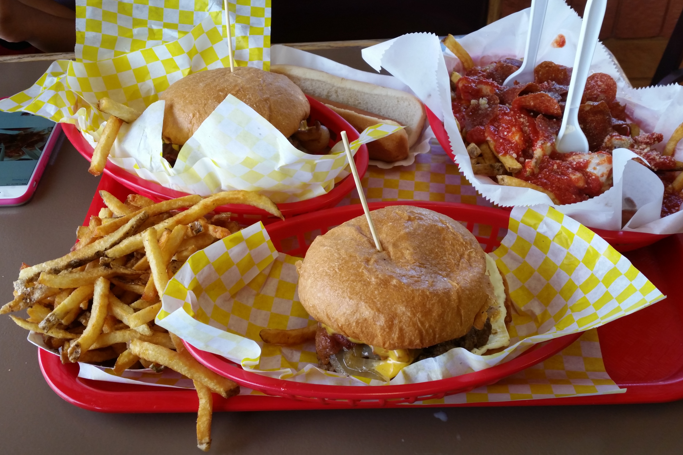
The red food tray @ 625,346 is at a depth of 17 inches.
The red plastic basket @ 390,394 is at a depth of 15 inches.
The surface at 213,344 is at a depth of 15 inches.
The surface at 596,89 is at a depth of 23 inches.
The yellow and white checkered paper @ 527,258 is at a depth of 18 inches.
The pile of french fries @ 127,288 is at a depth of 17 inches.
